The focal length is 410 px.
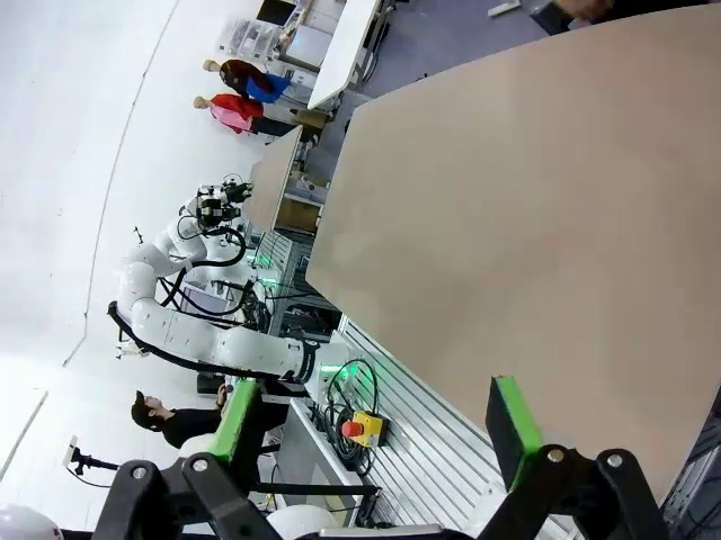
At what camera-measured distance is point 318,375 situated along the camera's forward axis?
115.1 cm

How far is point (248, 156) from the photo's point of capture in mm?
5406

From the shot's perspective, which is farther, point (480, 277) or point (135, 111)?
point (135, 111)

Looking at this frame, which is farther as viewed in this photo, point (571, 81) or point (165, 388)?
point (165, 388)

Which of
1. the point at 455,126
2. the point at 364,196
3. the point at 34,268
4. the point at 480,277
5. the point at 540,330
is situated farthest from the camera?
the point at 34,268

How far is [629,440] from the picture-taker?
12.65 inches

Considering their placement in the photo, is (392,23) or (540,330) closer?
(540,330)

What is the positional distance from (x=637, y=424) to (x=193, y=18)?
6163 millimetres

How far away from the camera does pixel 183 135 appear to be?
489.2 centimetres

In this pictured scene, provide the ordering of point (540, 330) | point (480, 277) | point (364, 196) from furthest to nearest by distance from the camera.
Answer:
point (364, 196), point (480, 277), point (540, 330)

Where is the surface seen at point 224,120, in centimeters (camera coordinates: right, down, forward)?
(-186.7, -213.4, 508.4)

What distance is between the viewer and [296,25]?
3.75m

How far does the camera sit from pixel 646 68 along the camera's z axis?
366mm

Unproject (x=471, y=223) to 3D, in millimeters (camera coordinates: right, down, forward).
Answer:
(175, -86, 633)

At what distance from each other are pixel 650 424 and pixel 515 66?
1.885ft

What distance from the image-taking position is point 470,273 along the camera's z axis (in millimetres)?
610

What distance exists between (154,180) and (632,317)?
5.56 m

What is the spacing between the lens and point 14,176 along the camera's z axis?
12.448ft

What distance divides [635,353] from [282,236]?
88.56 inches

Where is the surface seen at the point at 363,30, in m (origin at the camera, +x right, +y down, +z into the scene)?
(0.006, -0.993, 1.442)

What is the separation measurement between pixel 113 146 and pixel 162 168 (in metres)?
0.76

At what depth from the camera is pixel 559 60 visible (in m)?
0.50

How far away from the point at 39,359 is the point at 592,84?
17.920ft
